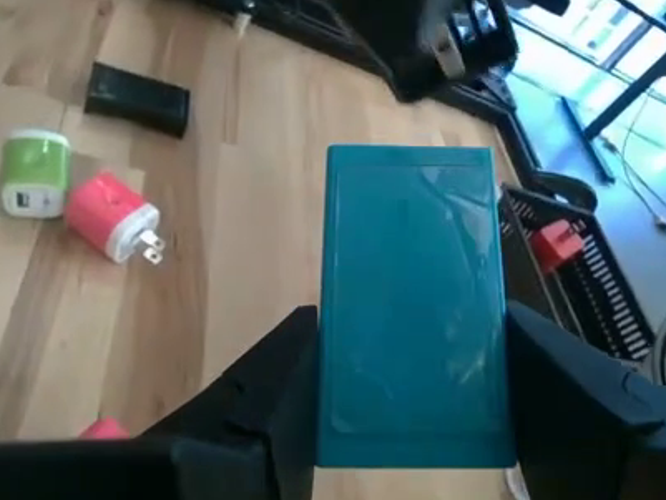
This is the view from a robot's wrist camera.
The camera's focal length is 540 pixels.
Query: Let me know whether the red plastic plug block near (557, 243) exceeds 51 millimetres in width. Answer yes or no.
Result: no
